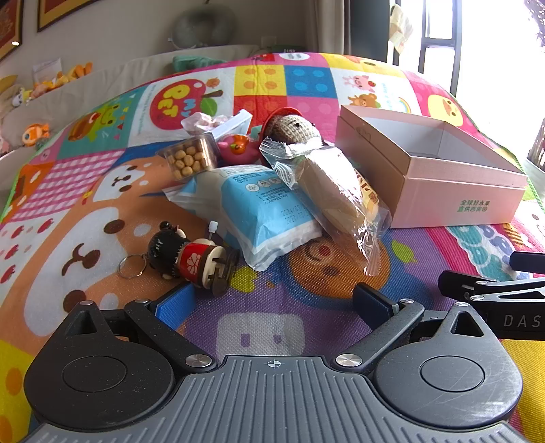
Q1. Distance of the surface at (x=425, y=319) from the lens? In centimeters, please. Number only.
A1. 8.1

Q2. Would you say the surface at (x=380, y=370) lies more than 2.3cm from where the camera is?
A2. yes

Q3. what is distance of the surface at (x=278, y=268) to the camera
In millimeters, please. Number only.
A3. 175

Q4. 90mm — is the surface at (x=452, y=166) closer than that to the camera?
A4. no

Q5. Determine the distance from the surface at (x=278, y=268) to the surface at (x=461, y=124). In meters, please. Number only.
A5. 0.598

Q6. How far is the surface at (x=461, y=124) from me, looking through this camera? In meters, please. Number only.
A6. 0.458

